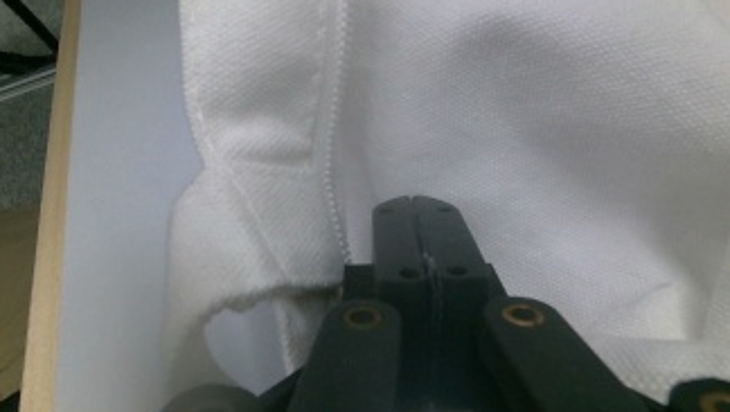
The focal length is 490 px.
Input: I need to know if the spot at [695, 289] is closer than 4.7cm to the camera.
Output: no
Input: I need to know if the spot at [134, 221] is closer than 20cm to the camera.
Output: yes
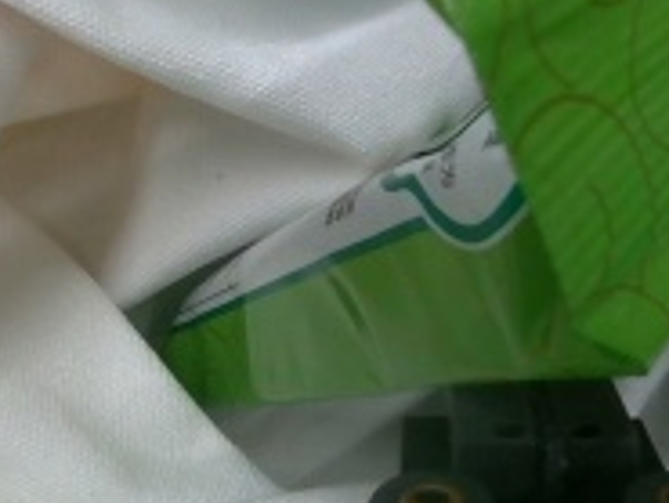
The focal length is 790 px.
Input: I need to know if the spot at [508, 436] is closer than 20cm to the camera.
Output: yes
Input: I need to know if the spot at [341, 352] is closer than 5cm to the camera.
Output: no
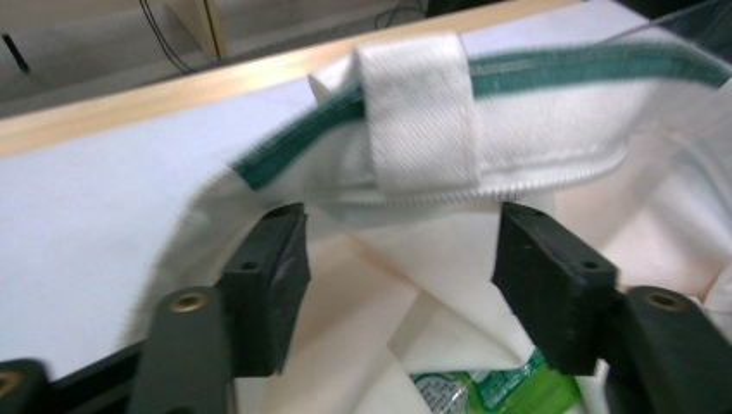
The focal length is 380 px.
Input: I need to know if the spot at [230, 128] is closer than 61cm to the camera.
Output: yes
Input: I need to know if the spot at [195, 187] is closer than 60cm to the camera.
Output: yes
